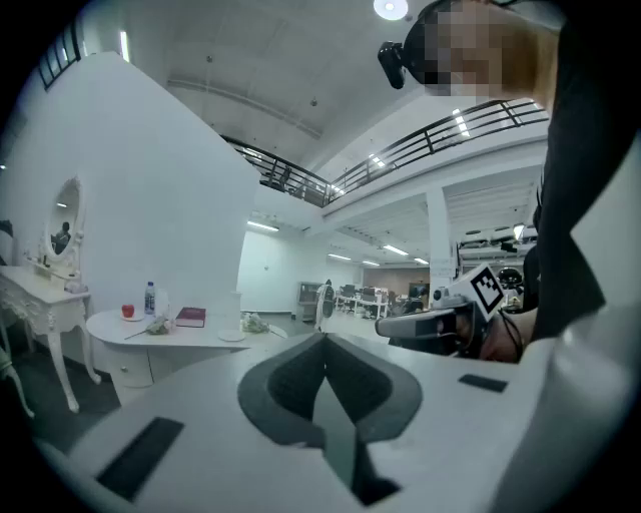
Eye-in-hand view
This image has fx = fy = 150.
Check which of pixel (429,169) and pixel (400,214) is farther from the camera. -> Pixel (400,214), by depth.
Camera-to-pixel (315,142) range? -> It's about 410 cm away.
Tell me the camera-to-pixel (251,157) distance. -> Roughly 304 cm from the viewpoint.
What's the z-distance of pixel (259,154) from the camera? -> It's 314 cm away.
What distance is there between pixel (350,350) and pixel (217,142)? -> About 176 cm, straight-line.
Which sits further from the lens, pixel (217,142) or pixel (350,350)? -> It would be pixel (217,142).
